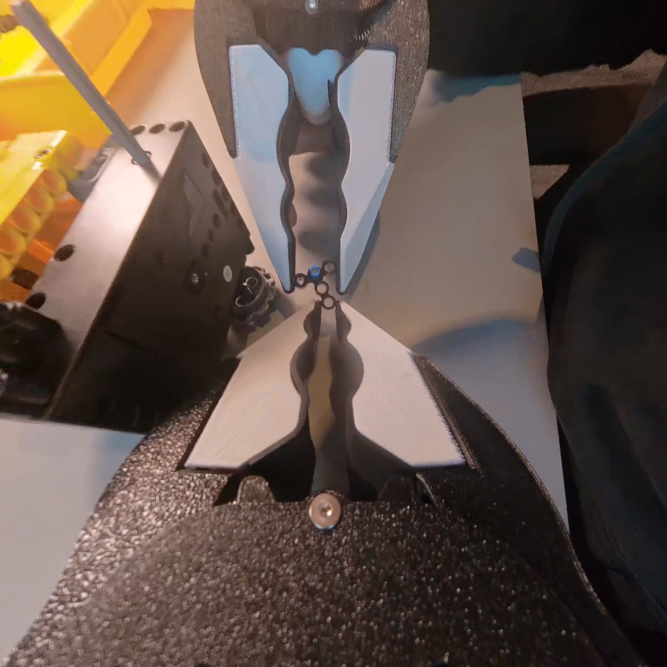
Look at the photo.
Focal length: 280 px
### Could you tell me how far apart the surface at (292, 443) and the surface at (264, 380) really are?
24 mm

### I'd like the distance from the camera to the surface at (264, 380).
87 mm

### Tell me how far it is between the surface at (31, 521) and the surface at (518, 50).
447 mm

